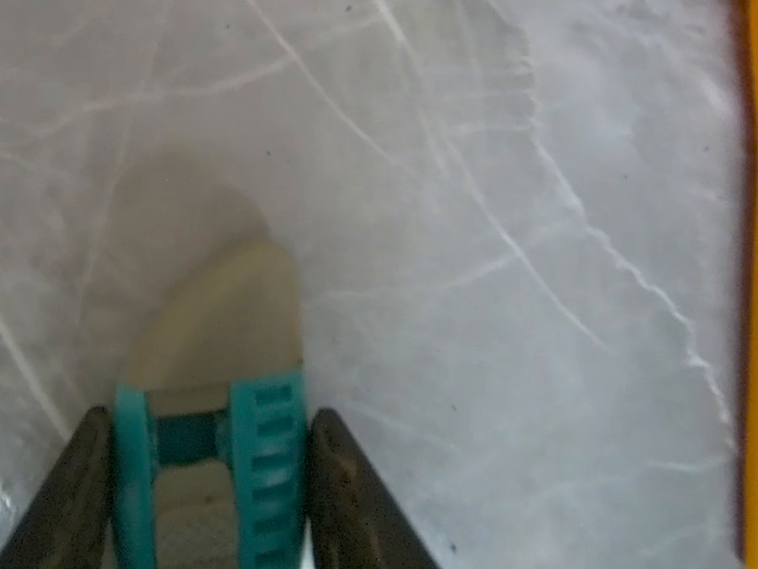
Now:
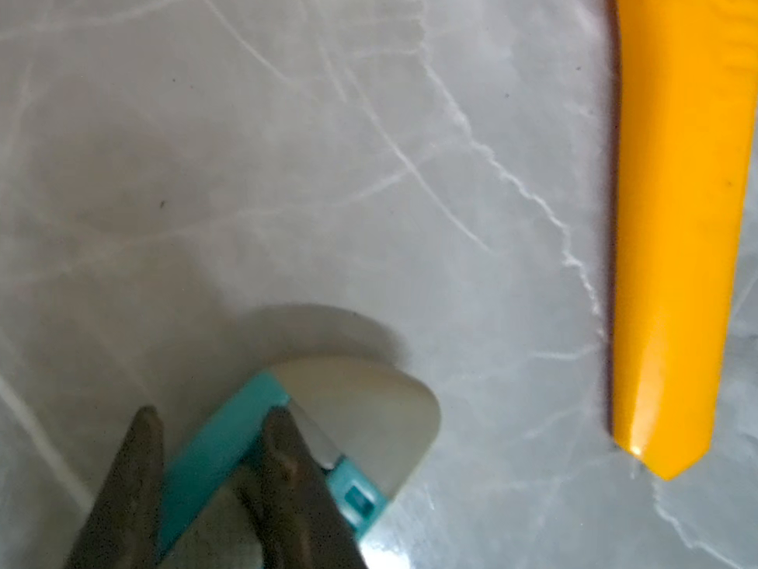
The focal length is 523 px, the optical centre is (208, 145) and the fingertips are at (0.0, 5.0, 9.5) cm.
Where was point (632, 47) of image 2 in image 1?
out of view
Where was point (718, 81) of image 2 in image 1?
out of view
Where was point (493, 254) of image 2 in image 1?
[607, 350]
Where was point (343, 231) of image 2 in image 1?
[443, 318]
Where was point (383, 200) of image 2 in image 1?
[486, 287]
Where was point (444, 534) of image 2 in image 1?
out of view
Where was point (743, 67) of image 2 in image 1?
out of view
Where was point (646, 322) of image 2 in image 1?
out of view
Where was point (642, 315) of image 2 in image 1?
out of view
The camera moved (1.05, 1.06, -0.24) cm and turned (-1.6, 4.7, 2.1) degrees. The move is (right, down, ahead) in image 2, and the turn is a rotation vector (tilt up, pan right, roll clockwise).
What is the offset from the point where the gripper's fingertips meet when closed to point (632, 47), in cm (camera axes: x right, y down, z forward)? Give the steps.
In image 1: out of view, so can't triangulate
Depth ≈ 11.8 cm
Right of the camera = (x − centre x) × depth / focal length = (632 − 208) × 11.8 / 523 = 9.6 cm
Down from the camera = (y − centre y) × depth / focal length = (47 − 145) × 11.8 / 523 = -2.2 cm
Offset = (right, down, depth) − fingertips = (9.6, -2.2, 11.8) − (0.0, 5.0, 9.5) = (9.6, -7.2, 2.3) cm
Between the fingers? no
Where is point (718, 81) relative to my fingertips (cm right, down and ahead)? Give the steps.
In image 1: out of view, so can't triangulate
Depth ≈ 11.3 cm
Right of the camera = (x − centre x) × depth / focal length = (718 − 208) × 11.3 / 523 = 11.0 cm
Down from the camera = (y − centre y) × depth / focal length = (81 − 145) × 11.3 / 523 = -1.4 cm
Offset = (right, down, depth) − fingertips = (11.0, -1.4, 11.3) − (0.0, 5.0, 9.5) = (11.0, -6.4, 1.8) cm
Between the fingers? no
